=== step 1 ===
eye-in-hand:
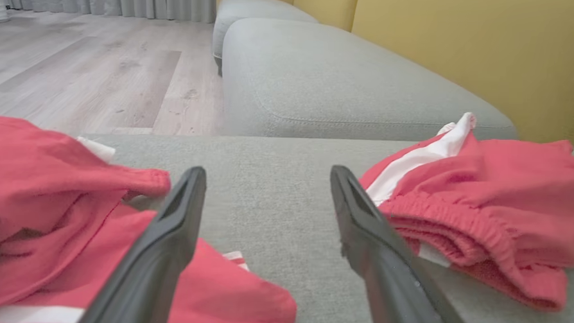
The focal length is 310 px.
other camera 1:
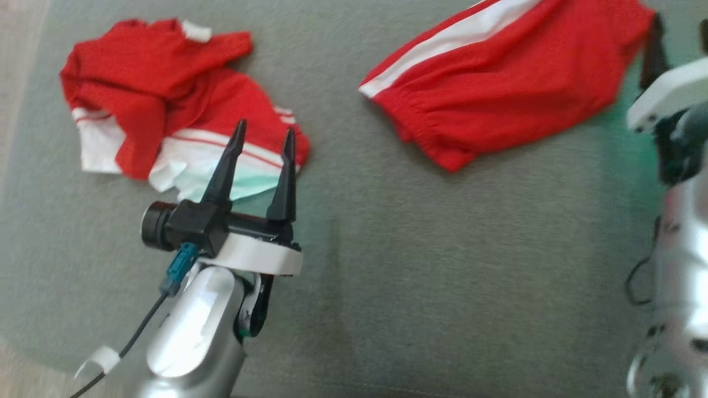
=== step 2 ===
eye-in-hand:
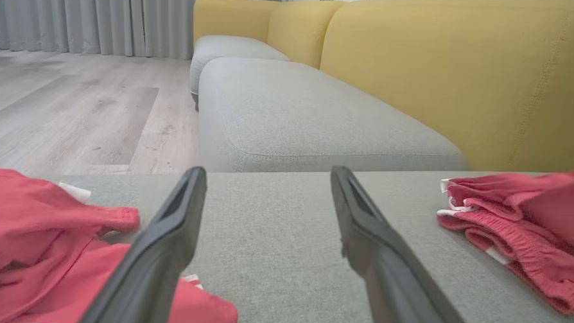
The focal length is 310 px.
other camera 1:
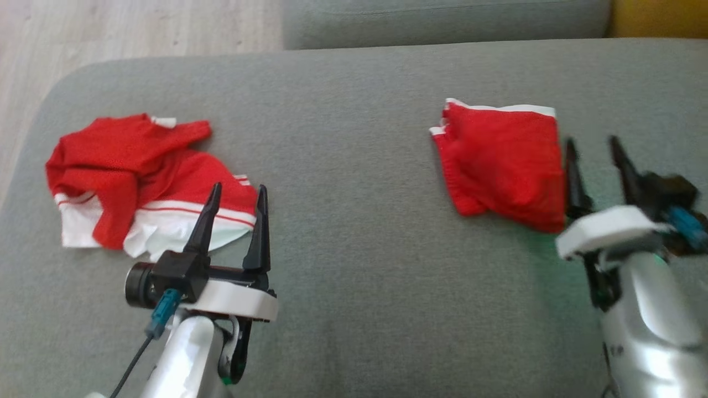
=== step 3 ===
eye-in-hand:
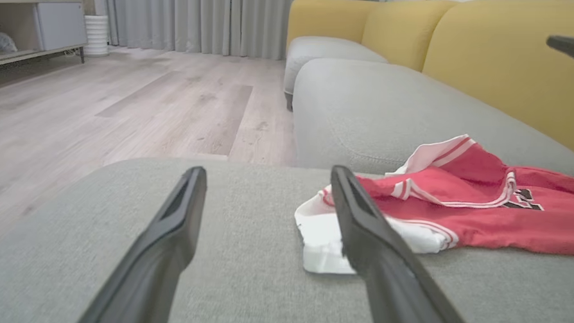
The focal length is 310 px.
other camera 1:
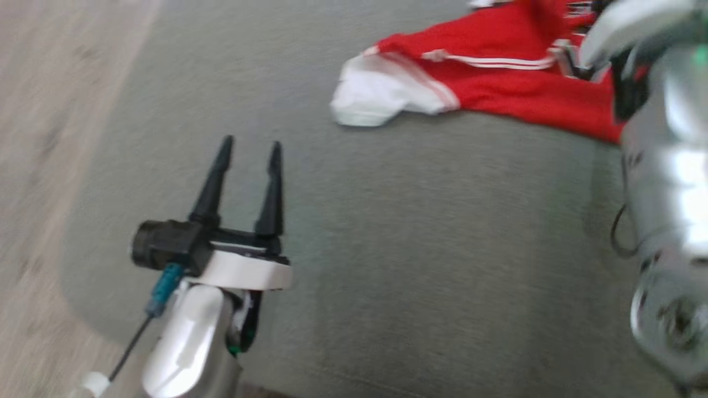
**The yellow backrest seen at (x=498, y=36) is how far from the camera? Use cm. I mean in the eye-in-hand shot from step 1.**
It's 74.3 cm away.

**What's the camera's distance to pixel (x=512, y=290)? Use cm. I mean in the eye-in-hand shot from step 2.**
The camera is 25.9 cm from pixel (x=512, y=290).

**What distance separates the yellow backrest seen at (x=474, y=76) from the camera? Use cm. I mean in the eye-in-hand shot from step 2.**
The yellow backrest seen at (x=474, y=76) sits about 75.3 cm away.

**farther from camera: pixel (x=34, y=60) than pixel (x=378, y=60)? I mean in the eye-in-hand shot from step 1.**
yes

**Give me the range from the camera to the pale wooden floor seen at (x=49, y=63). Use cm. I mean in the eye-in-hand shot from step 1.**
About 158.4 cm.

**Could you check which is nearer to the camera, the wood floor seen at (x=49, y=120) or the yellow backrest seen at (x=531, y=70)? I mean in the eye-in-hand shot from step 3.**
The yellow backrest is in front.

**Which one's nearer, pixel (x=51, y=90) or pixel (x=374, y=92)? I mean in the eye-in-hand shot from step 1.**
Pixel (x=374, y=92) is in front.

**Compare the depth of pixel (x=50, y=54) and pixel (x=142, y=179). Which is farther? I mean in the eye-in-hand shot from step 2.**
pixel (x=50, y=54)

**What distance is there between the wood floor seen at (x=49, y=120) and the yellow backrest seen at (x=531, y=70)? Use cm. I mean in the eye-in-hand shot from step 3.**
It comes to 187.1 cm.

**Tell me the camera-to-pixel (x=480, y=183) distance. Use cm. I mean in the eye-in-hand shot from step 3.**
39.7 cm from the camera.

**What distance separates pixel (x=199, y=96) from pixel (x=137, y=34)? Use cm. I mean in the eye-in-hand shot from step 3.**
Best guess: 209.5 cm.

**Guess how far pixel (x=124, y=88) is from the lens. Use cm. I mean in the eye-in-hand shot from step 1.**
Looks like 140.3 cm.

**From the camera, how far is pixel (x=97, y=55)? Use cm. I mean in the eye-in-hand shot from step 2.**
It's roughly 301.1 cm from the lens.

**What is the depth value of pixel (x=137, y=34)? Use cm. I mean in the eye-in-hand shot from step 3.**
I'd estimate 339.8 cm.

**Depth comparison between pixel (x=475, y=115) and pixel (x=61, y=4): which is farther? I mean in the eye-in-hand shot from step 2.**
Pixel (x=61, y=4).

